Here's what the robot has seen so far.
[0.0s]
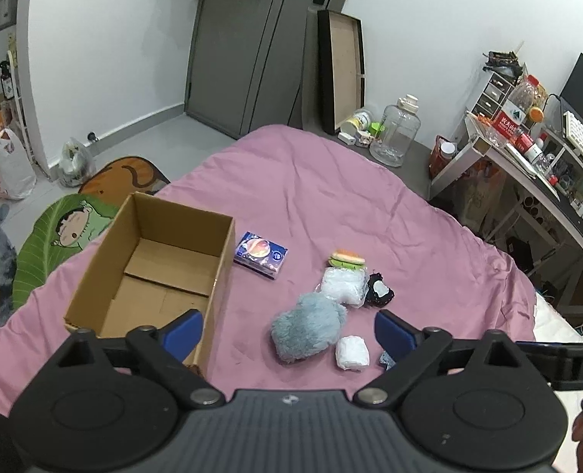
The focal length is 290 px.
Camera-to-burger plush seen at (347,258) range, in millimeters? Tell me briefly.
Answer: Roughly 452 millimeters.
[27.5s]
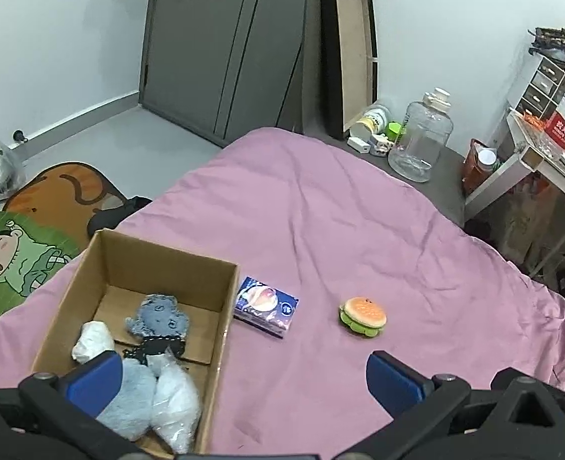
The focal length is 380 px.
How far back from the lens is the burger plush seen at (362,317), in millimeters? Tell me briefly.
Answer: That's 456 millimeters.
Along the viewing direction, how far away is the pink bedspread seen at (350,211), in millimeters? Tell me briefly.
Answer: Its depth is about 630 millimeters.
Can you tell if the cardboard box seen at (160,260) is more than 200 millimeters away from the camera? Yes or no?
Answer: yes
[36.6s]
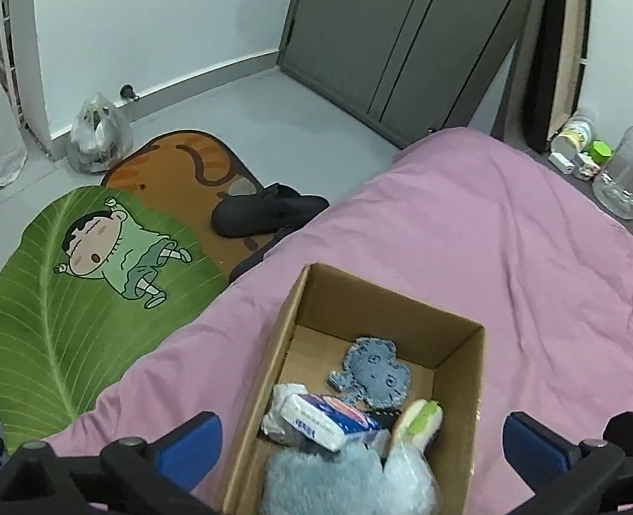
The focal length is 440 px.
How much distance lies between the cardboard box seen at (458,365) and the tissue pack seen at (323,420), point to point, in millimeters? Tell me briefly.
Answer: The distance is about 137 millimeters.
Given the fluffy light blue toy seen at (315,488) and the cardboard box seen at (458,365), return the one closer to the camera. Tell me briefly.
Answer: The fluffy light blue toy is closest.
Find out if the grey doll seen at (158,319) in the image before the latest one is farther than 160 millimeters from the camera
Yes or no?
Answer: yes
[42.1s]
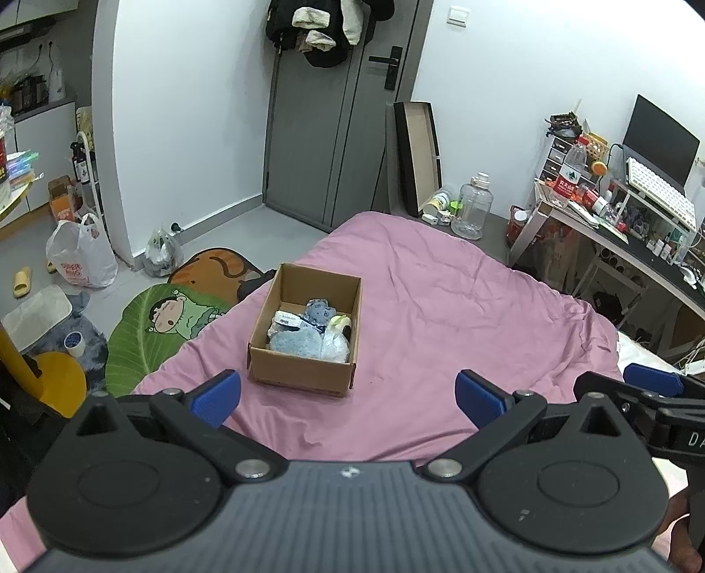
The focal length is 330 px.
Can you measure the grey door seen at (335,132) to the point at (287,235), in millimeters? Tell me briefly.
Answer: About 607 millimeters.
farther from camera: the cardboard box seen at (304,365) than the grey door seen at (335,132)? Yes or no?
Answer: no
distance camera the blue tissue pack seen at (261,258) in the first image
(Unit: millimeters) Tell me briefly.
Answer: The depth is 421 millimeters.
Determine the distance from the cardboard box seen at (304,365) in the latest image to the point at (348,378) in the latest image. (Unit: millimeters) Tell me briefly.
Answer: Approximately 68 millimeters.
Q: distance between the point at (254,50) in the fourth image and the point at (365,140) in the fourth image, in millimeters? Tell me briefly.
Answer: Close to 749 millimeters.
